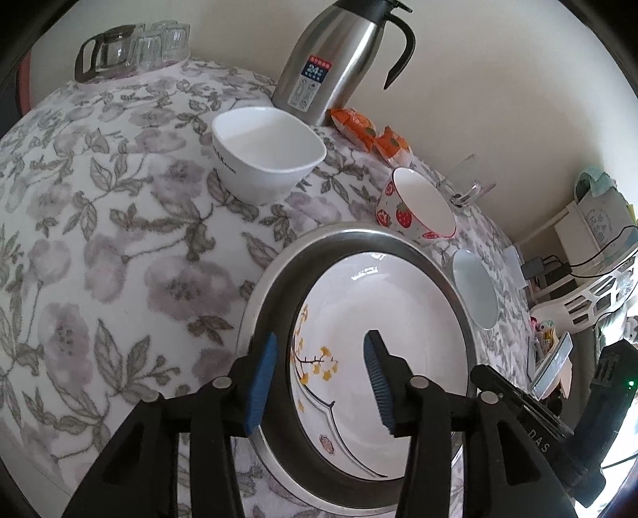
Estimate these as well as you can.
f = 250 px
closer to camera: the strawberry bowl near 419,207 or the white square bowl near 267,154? The white square bowl sits closer.
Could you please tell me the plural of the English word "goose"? Geese
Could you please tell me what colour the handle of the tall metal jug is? Black
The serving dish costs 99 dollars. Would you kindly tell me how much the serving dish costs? 99 dollars
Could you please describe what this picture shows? A black gripper reaches over a table with a floral cloth, holding a white plate in a round metal dish, several bowls, glasses and a metal jug.
